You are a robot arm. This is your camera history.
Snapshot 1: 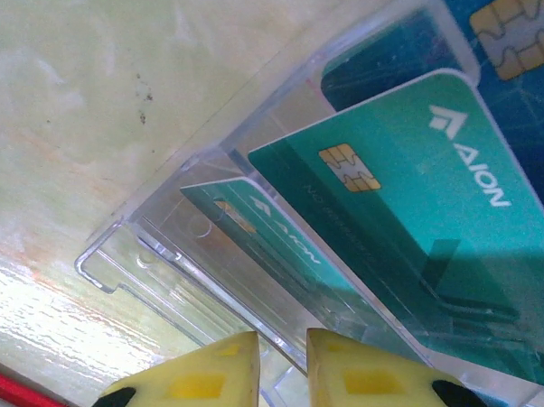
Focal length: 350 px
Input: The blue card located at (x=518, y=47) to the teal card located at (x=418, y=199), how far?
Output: 0.025 m.
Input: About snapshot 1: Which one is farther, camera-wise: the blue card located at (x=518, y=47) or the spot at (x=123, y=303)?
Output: The spot at (x=123, y=303).
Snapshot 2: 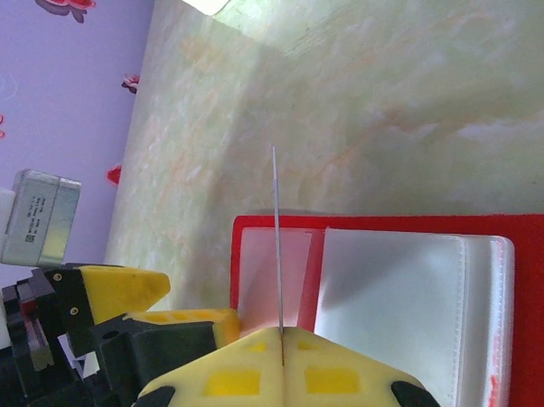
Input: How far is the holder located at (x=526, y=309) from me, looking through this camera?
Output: 0.092 m.
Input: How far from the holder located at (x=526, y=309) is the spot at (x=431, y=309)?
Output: 0.025 m.
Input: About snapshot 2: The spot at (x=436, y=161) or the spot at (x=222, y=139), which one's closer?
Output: The spot at (x=436, y=161).
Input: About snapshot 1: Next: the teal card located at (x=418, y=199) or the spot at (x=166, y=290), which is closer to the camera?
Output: The teal card located at (x=418, y=199).
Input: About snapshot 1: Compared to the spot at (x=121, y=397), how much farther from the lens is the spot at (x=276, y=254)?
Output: 0.029 m.
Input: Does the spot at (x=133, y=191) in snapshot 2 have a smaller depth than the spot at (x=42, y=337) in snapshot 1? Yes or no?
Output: No.
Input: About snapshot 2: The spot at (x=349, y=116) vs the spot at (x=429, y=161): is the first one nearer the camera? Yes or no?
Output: No.
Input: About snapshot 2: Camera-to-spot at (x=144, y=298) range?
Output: 0.259 m.
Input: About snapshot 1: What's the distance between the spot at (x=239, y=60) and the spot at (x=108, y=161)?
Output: 0.058 m.
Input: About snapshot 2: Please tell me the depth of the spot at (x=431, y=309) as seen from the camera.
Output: 0.109 m.
